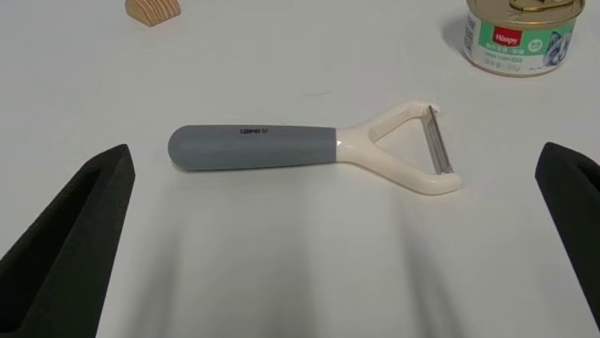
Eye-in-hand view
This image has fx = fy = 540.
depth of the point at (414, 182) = 10.0 in
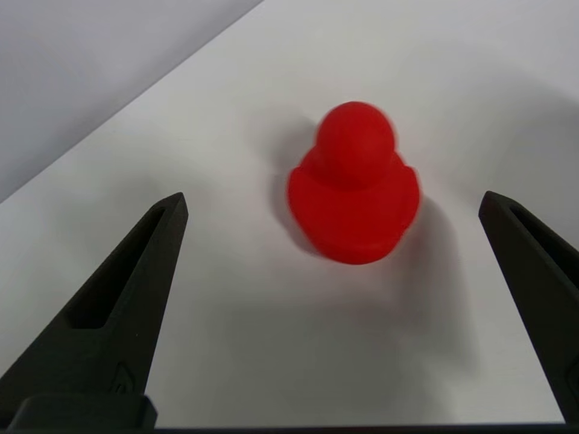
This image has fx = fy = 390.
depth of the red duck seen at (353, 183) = 5.1 in
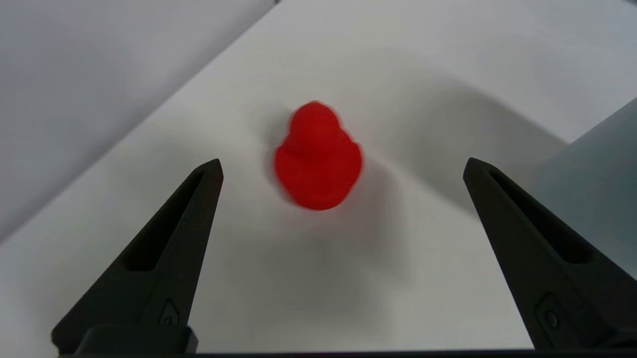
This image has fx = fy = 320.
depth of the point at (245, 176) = 7.5 in
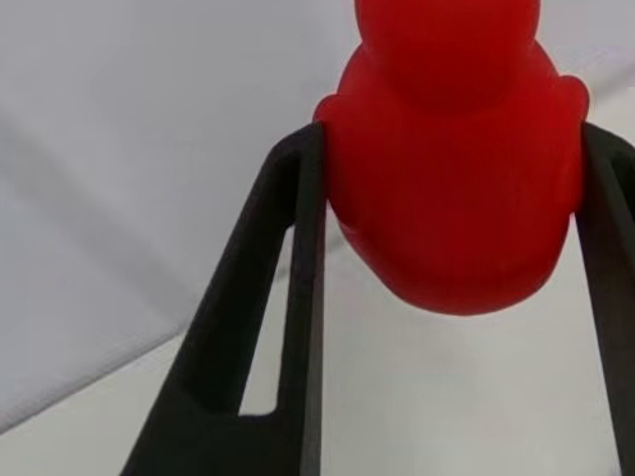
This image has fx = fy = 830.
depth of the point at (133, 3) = 15.1 in
